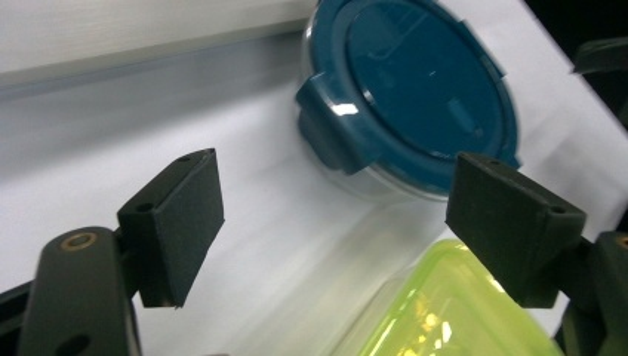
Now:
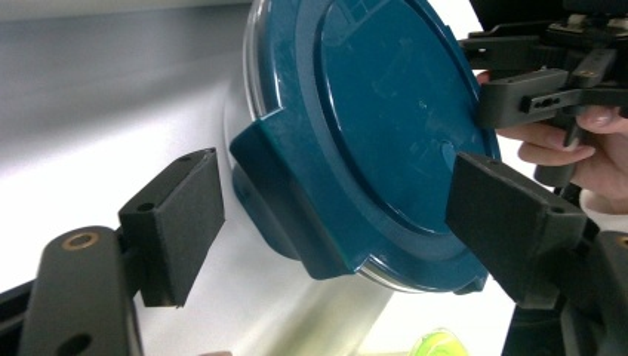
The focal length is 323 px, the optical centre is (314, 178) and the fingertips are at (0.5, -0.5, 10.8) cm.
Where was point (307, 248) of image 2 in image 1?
[343, 156]
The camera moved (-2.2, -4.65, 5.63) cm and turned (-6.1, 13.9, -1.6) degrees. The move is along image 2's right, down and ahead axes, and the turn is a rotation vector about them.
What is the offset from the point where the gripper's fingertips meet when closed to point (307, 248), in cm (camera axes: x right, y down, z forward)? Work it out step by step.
Match in image 1: (343, 156)
Lens distortion: small
Without the rotation = (343, 156) rotated by (6.1, -13.9, 1.6) degrees = (265, 120)
Shift in y = 120 - 248 = -128 px
Pixels from centre = 120 - 178 = -58 px
Depth = (focal length · move down - pixels from centre · move ahead) / shift = (323 · (-4.65) - (-58) · 5.63) / (-128) = (-1501.95 - (-326.54)) / (-128) = -1175.41 / (-128) = 9.2 cm
Right of the camera = (x - centre x) · depth / focal length = (307 - 314) · 9.2 / 323 = -0.2 cm
Down from the camera = (y - centre y) · depth / focal length = (248 - 178) · 9.2 / 323 = 2.0 cm
From the fingertips = (right, down, depth) - fingertips = (-0.2, 2.0, 9.2) - (0.5, -0.5, 10.8) = (-0.7, 2.5, -1.6) cm
Between the fingers? no
